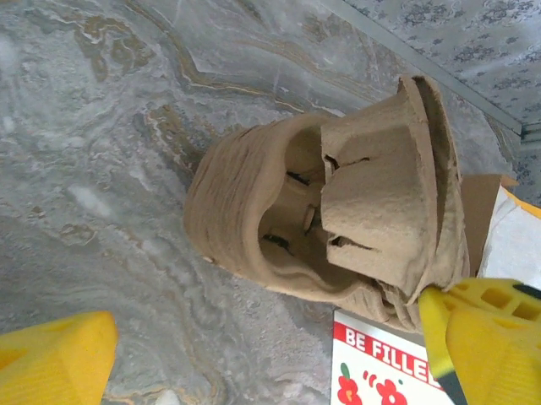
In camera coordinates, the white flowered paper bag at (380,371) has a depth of 13 inches.
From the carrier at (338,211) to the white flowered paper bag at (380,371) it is 10 inches.
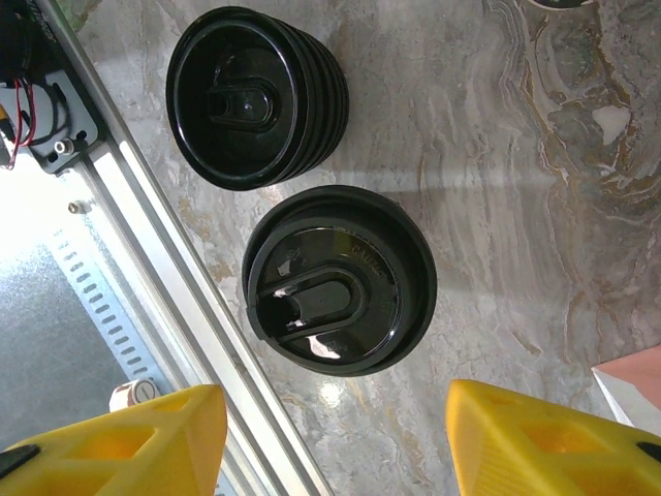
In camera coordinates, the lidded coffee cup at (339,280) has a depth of 7 inches.
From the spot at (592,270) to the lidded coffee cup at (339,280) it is 7 inches.
